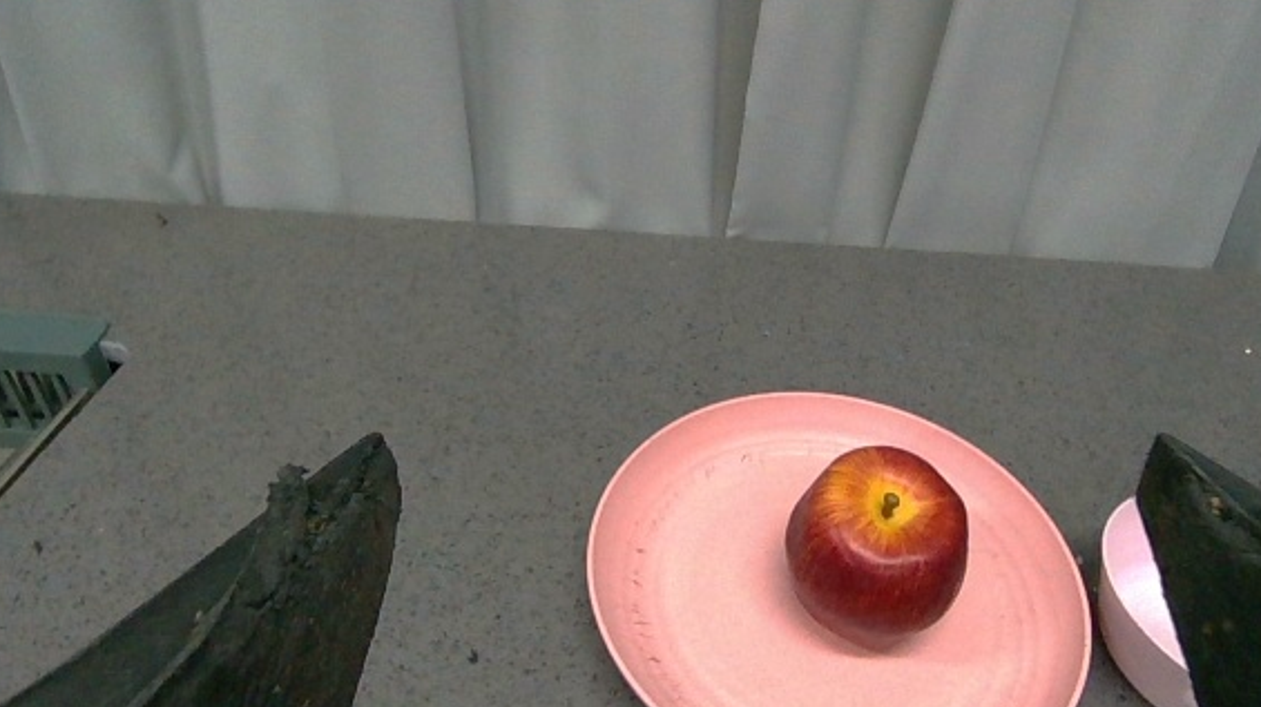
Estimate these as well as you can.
Which vertical edge of the frame is the closest one to the apple, right or left? Format: JSON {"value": "right"}
Placing a thin print of this photo face up on a lightbox and looking down, which side would the apple appear on: right or left? Format: JSON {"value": "right"}
